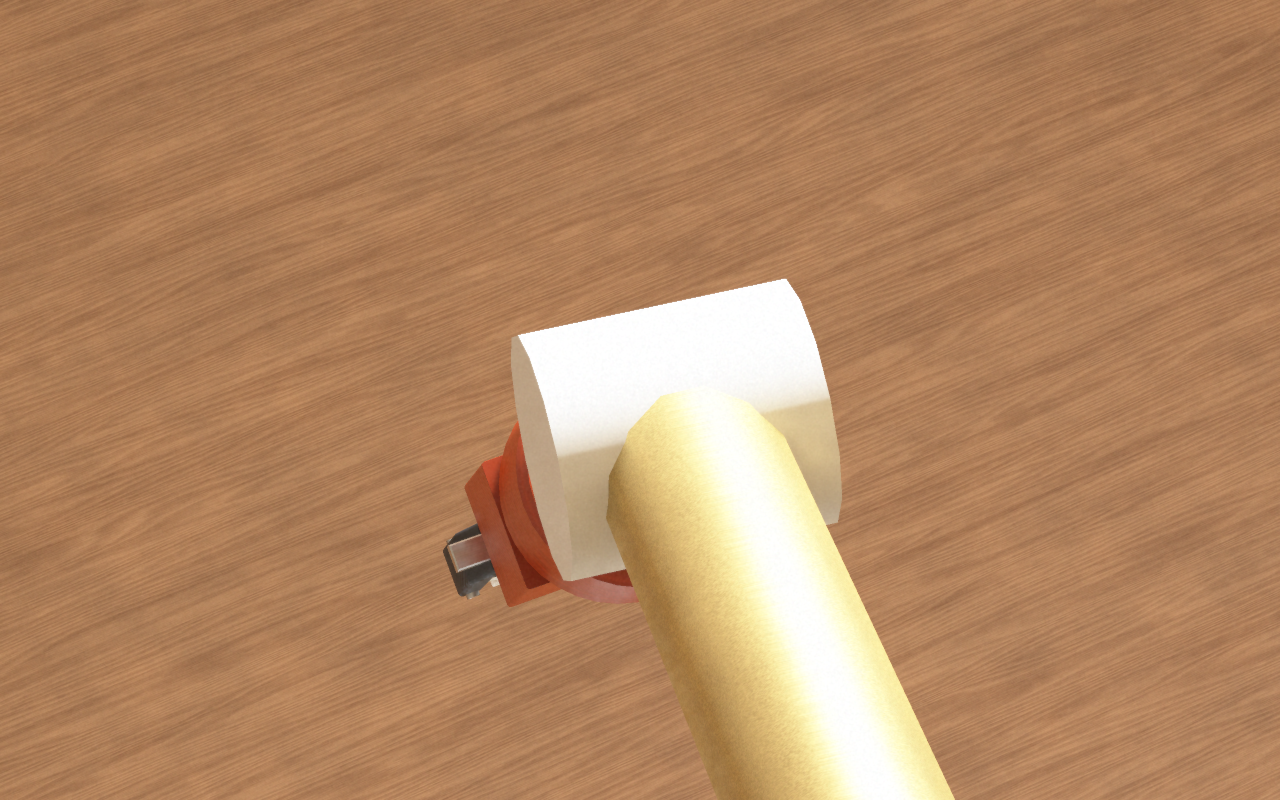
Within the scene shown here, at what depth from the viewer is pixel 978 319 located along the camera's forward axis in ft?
10.04

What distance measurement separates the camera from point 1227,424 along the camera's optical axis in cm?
300.0

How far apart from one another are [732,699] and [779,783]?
39 mm

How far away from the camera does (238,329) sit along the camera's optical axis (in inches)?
120.78

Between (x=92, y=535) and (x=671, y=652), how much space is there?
1.81 metres

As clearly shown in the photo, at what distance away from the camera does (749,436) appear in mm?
1231

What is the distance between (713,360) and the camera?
125.1 cm

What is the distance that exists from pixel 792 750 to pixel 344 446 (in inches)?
74.95

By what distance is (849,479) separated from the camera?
297.7 centimetres

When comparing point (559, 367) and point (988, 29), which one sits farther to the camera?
point (988, 29)

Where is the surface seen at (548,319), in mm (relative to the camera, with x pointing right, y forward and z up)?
(-60, 3068, 53)

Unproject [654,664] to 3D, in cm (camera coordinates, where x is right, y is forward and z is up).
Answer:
(0.9, 288.7, -16.4)

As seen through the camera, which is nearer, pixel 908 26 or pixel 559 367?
pixel 559 367

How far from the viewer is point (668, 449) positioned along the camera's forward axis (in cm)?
122.7

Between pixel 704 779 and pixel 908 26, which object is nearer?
pixel 704 779

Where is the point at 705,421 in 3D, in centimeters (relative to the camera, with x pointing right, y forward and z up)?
(1.7, 123.3, -0.6)

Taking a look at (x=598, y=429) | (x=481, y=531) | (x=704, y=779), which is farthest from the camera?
(x=704, y=779)

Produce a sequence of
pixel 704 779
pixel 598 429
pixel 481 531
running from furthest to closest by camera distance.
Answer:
pixel 704 779 > pixel 481 531 > pixel 598 429

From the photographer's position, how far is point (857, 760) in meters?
1.10

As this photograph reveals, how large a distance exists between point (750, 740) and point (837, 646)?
37 millimetres

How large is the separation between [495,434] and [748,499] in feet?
5.94

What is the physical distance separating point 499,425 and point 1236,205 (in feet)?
1.71

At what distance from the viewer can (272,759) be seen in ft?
9.34
